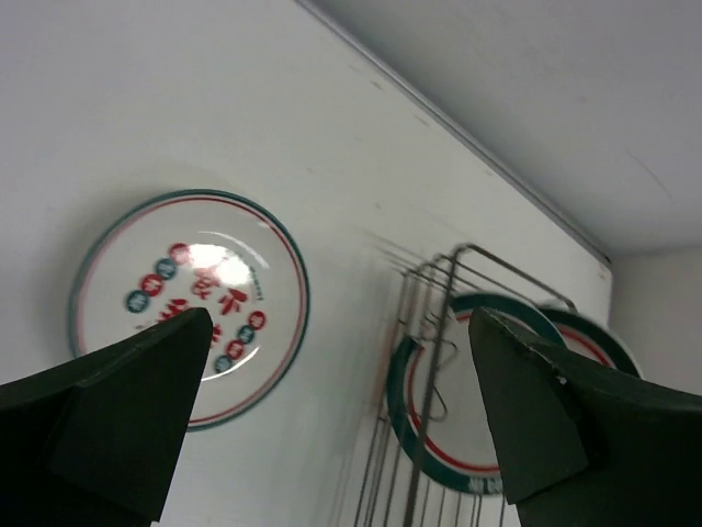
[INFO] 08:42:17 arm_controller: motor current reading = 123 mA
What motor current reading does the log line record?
The log line records a motor current reading of 123 mA.
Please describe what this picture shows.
The picture shows a white surface holding a decorated round plate on the left and a metal wire rack with further green-rimmed plates on the right, with two dark gripper fingers in the foreground.
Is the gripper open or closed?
The gripper is open, with a wide gap between its two dark fingers.
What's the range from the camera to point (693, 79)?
about 477 millimetres
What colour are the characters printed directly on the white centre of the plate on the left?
The characters printed directly on the white centre are red.
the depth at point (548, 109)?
about 561 millimetres
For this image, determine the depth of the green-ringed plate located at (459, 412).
about 422 millimetres
